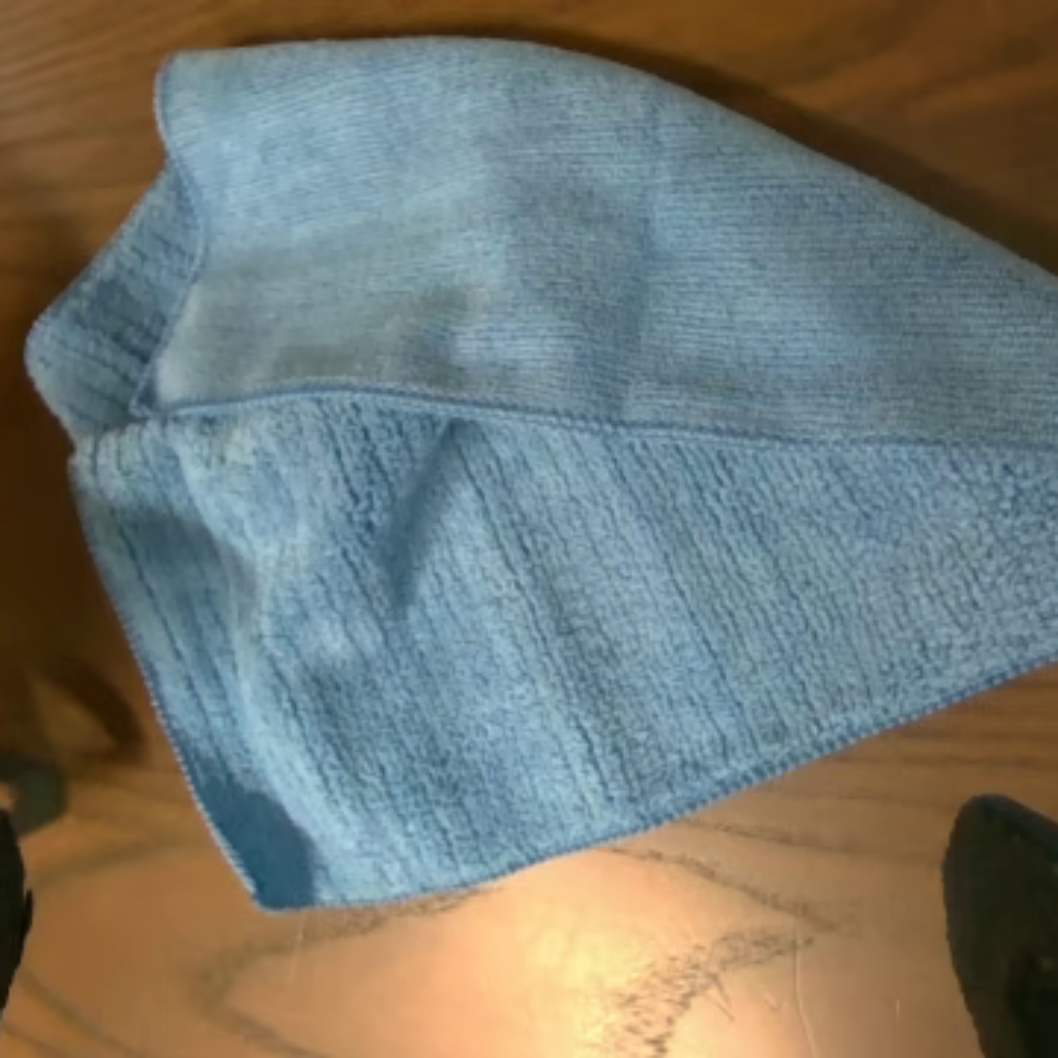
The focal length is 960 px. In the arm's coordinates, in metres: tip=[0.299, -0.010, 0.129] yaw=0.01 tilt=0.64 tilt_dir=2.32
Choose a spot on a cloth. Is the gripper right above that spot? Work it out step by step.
Cloth: at (618, 465)
Where the gripper would land: (743, 693)
Error right in the image: about -0.029 m
Error up in the image: about 0.052 m
Image right, in the arm's axes = (cos(yaw), sin(yaw)) = (cos(0.01), sin(0.01)) = (1.000, 0.010)
Image up, in the arm's axes = (-sin(yaw), cos(yaw)) = (-0.010, 1.000)
Move = error right * image right + error up * image up = -0.029 * (1.000, 0.010) + 0.052 * (-0.010, 1.000) = (-0.030, 0.052) m
New position = tip + move = (0.299, -0.010) + (-0.030, 0.052) = (0.269, 0.042) m
Distance to move = sqrt((-0.030)^2 + 0.052^2) = 0.060 m
Lined up (within 0.02 m)? 0.060 >= 0.02, so no
